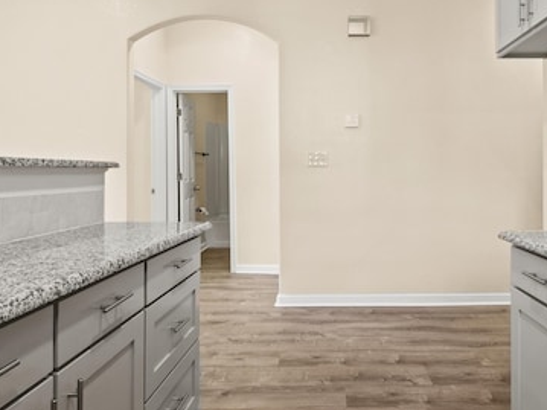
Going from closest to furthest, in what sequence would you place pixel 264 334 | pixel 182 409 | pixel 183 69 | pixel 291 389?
1. pixel 182 409
2. pixel 291 389
3. pixel 264 334
4. pixel 183 69

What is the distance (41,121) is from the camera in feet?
13.0

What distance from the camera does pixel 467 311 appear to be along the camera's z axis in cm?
346

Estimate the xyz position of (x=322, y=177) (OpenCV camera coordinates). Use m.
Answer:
(0.40, -0.22, 3.70)

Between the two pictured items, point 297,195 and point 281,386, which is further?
point 297,195

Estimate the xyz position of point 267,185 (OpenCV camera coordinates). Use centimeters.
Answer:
(-4, -22, 490)

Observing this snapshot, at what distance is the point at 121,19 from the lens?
3.82 m

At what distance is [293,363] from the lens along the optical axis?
8.99 ft

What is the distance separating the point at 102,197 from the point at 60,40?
2.32 meters

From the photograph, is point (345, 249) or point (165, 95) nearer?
point (345, 249)

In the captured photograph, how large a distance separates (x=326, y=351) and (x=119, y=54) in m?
2.80

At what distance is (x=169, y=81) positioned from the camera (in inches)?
201

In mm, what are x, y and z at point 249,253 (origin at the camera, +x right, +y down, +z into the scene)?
(-228, 500, 4992)

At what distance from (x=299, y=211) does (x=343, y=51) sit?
52.4 inches

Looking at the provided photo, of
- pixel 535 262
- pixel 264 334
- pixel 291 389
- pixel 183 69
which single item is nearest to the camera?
pixel 535 262

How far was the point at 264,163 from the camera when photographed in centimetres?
488

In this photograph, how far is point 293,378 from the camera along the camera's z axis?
2.55 metres

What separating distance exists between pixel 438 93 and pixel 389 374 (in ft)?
7.17

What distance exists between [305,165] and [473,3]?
1.87 metres

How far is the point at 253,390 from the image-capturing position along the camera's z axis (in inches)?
96.6

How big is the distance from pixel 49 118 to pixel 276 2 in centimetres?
205

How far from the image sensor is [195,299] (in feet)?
6.75

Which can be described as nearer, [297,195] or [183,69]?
[297,195]
